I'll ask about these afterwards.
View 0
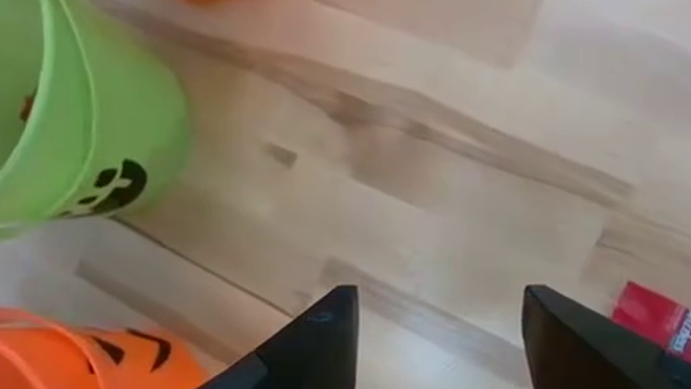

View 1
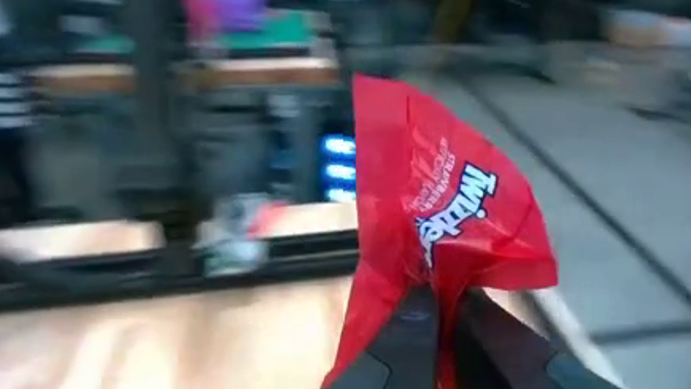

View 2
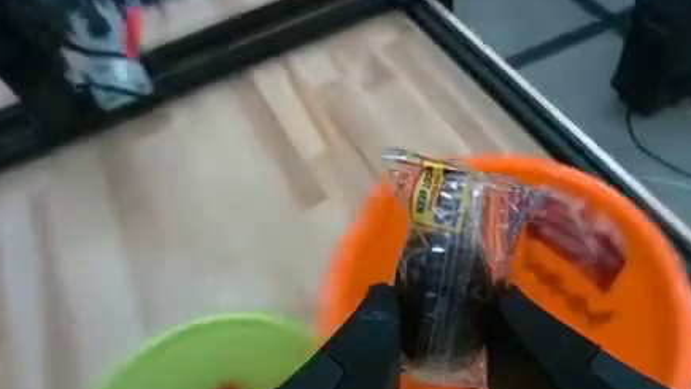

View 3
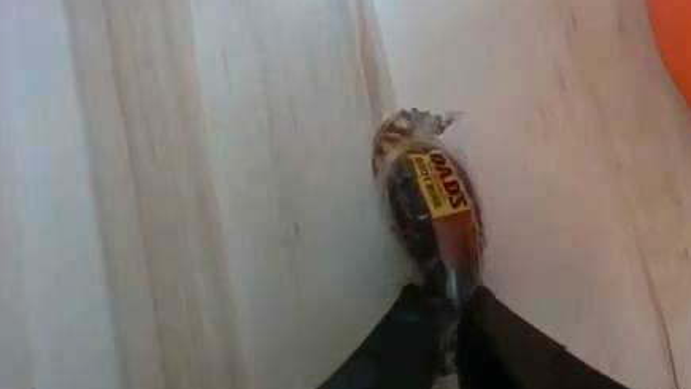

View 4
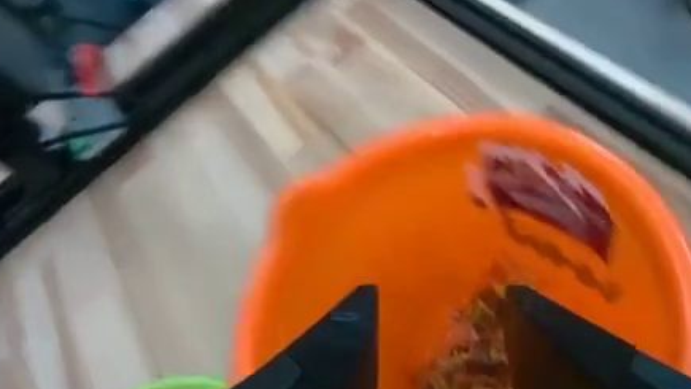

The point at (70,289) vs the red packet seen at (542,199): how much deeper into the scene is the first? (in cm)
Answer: approximately 25.6 centimetres
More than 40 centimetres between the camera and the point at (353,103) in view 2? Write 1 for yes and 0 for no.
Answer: 1
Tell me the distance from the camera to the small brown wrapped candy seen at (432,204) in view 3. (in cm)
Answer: approximately 9.5 centimetres
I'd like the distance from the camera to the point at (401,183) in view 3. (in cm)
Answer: approximately 9.9 centimetres
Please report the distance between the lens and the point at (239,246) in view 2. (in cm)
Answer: approximately 43.3 centimetres
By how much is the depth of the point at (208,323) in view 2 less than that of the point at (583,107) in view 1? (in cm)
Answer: 365.0 centimetres
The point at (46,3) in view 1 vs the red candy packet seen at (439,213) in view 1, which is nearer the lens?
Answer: the red candy packet seen at (439,213) in view 1
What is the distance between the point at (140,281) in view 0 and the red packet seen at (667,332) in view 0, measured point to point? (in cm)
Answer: approximately 30.7 centimetres
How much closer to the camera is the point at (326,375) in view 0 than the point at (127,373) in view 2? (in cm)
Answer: 19.0 centimetres
